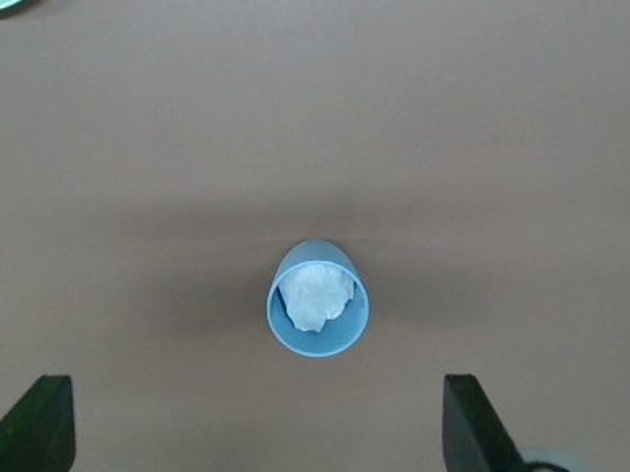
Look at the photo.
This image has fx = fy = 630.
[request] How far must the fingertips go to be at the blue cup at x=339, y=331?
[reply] My estimate: 37.4 centimeters.
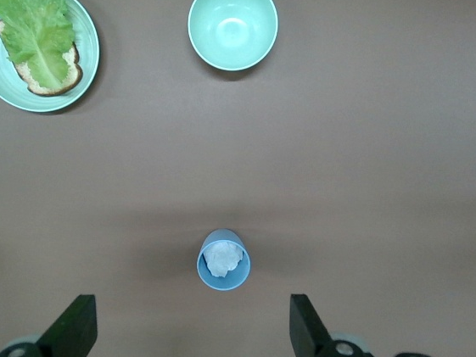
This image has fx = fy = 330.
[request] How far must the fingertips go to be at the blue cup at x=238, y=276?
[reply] My estimate: 37.5 centimeters.
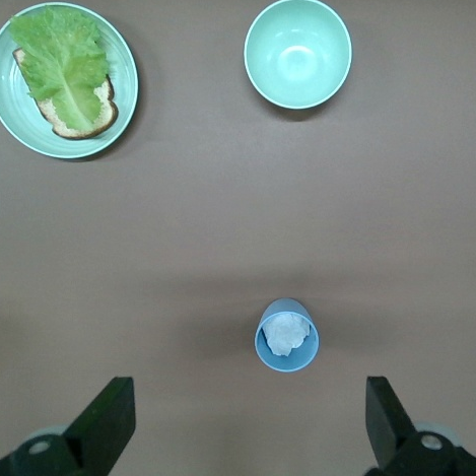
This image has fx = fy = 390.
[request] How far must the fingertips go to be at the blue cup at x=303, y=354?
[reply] My estimate: 37.3 centimeters.
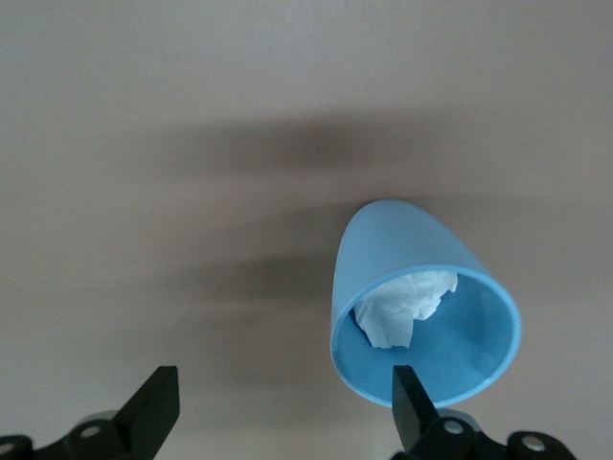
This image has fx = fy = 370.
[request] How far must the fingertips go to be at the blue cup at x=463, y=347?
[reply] My estimate: 9.6 centimeters.
